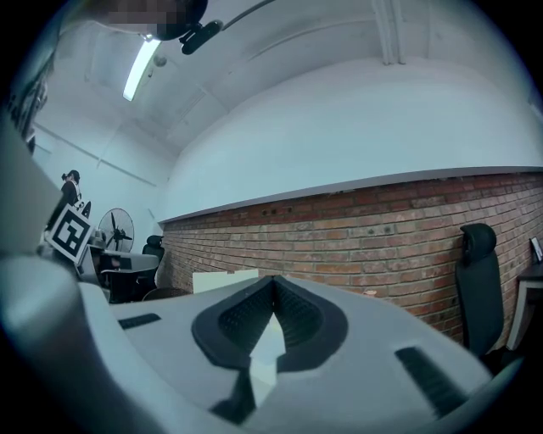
Compare the depth of the spot at pixel (236, 124) and the spot at pixel (236, 157). Which is farther?
The spot at pixel (236, 124)

What's the camera's distance to the spot at pixel (369, 280)? (in mm)
477 millimeters

If you measured from the camera, would the spot at pixel (199, 248) or the spot at pixel (284, 115) be closer?
The spot at pixel (284, 115)

The spot at pixel (259, 252) is how far from the camera? (in mm)
819 millimeters

Is the camera more than 360 millimeters away from the spot at pixel (260, 247)?
Yes

If you measured straight from the spot at pixel (236, 157) to the spot at pixel (259, 252) with a ruler, what would you get? (in mm)
830 millimeters

